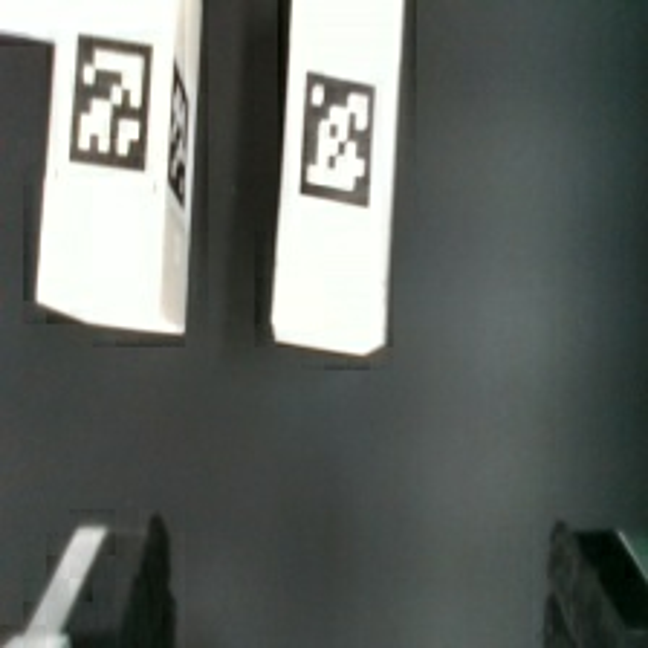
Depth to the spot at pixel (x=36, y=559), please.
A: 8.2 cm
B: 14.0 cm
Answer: B
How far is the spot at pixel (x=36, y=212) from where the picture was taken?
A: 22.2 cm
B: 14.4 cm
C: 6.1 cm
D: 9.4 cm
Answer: B
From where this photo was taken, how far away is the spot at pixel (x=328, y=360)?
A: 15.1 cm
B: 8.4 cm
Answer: A
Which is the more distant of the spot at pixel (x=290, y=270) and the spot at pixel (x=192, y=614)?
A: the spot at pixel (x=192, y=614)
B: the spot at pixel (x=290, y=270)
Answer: A
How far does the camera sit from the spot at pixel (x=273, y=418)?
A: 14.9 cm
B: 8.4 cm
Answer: A
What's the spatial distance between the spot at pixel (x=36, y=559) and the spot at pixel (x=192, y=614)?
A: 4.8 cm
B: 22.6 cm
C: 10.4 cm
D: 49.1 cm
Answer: A
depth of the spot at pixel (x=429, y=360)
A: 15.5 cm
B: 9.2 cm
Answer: A
